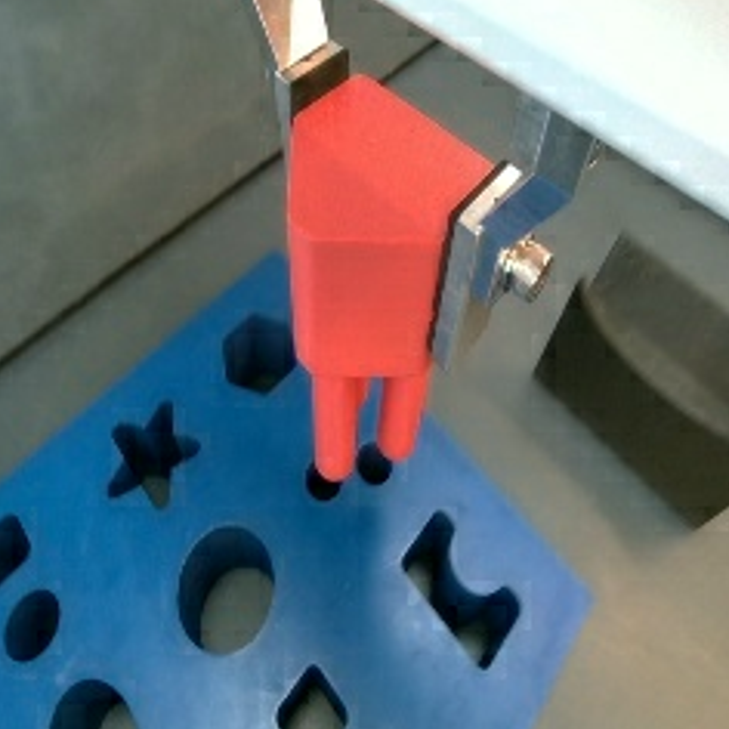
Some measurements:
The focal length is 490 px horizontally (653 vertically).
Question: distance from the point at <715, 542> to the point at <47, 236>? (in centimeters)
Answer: ~45 centimeters

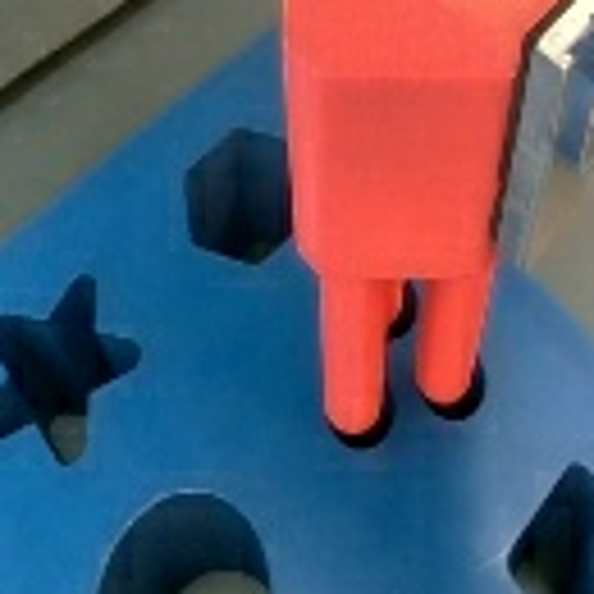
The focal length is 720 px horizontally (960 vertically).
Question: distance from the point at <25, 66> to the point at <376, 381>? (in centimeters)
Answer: ~23 centimeters

